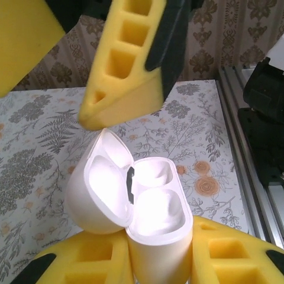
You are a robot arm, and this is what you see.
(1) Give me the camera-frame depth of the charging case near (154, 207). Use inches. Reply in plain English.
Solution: Looks like 3.0 in.
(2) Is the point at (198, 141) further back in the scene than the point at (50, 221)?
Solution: yes
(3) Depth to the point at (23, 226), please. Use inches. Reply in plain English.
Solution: It's roughly 14.7 in from the lens.
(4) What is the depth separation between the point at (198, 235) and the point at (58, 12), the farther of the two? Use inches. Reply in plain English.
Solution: About 2.5 in.
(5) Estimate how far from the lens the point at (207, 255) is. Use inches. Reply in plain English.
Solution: Close to 2.4 in.
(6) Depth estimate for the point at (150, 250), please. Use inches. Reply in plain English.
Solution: Its depth is about 2.5 in.
